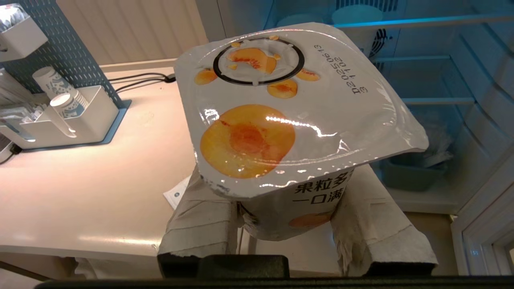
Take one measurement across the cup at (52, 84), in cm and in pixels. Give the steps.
Actual size ≈ 5.9 cm
Endpoints: (45, 92), (62, 76)
Size in the image = sqrt((62 - 45)^2 + (92 - 76)^2) = 23 px
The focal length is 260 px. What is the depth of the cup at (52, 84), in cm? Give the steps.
Distance = focal length * actual size / size in the image = 260 * 5.9 / 23 = 66.7 cm
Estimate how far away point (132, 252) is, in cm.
52.0
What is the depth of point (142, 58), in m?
1.002
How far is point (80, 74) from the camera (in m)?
0.752
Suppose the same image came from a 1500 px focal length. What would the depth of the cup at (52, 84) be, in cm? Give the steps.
Distance = focal length * actual size / size in the image = 1500 * 5.9 / 23 = 384.8 cm
